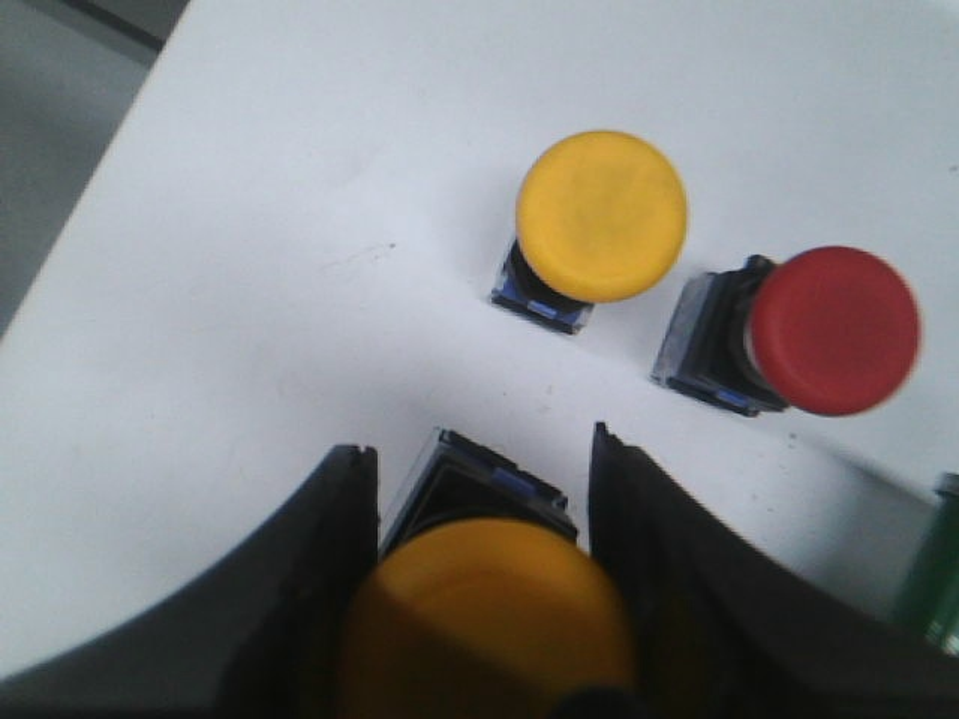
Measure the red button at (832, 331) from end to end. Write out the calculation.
Physical size ≈ 3.7 cm
Endpoints: (749, 331), (919, 331)
Size in the image = 919 - 749 = 170 px
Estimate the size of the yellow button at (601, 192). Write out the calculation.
Physical size ≈ 3.8 cm
Endpoints: (601, 131), (601, 301)
Size in the image = 301 - 131 = 170 px
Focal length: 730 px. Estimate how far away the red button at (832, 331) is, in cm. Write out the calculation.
Depth = focal length * physical size / size in the image = 730 * 3.7 / 170 = 15.9 cm
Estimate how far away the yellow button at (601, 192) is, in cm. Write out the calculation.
Depth = focal length * physical size / size in the image = 730 * 3.8 / 170 = 16.3 cm
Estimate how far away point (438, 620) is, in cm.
9.6
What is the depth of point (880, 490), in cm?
23.8
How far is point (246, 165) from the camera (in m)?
0.232
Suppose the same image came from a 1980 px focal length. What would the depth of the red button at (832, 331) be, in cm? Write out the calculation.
Depth = focal length * physical size / size in the image = 1980 * 3.7 / 170 = 43.1 cm
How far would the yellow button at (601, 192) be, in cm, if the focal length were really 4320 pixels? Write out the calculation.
Depth = focal length * physical size / size in the image = 4320 * 3.8 / 170 = 96.6 cm
